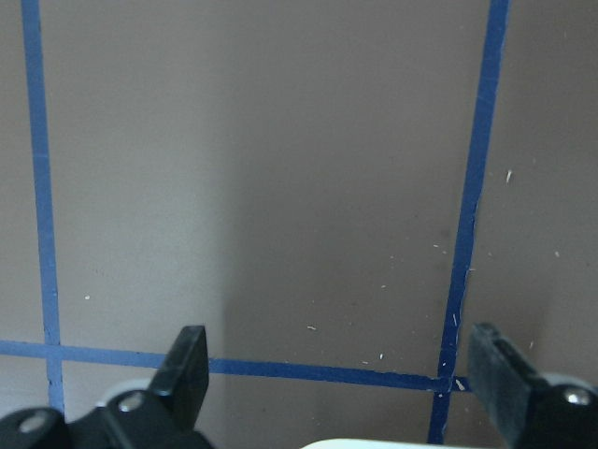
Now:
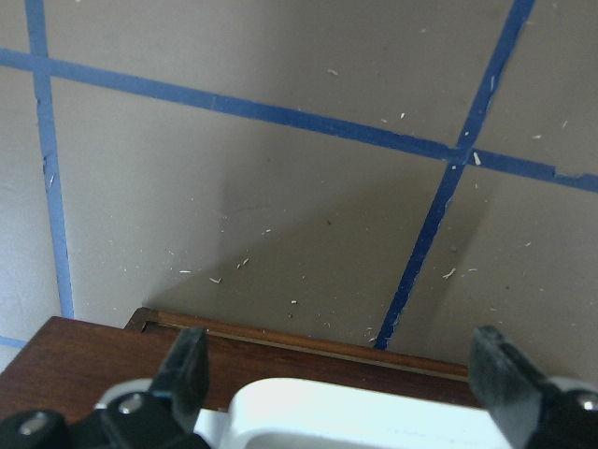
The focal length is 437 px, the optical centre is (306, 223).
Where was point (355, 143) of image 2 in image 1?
[343, 385]
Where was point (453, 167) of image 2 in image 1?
[440, 396]
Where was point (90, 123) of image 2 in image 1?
[96, 397]
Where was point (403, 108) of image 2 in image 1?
[380, 350]
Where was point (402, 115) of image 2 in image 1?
[381, 356]
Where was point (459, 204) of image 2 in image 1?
[455, 429]
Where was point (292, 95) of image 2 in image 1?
[279, 352]
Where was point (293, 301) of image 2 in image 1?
out of view
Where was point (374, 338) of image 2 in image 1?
out of view
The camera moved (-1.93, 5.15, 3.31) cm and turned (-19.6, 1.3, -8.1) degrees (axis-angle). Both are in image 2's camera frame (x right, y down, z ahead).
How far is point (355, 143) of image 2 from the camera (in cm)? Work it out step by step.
Match in image 1: (343, 385)
Lens distortion: small
With the camera's turn undone = (343, 385) rotated by (19.6, -1.3, 8.1) degrees = (319, 232)
Disparity in y = 232 - 143 = 89 px
Pixels from centre = 232 - 223 = 9 px
Depth = (focal length * move down - pixels from centre * move ahead) / disparity = (437 * 5.15 - 9 * 3.31) / 89 = (2250.55 - 29.79) / 89 = 2220.76 / 89 = 25.0 cm
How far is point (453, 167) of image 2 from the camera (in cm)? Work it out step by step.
Match in image 1: (440, 396)
Lens distortion: small
With the camera's turn undone = (440, 396) rotated by (19.6, -1.3, 8.1) degrees = (406, 253)
Disparity in y = 253 - 167 = 86 px
Pixels from centre = 253 - 223 = 30 px
Depth = (focal length * move down - pixels from centre * move ahead) / disparity = (437 * 5.15 - 30 * 3.31) / 86 = (2250.55 - 99.3) / 86 = 2151.25 / 86 = 25.0 cm
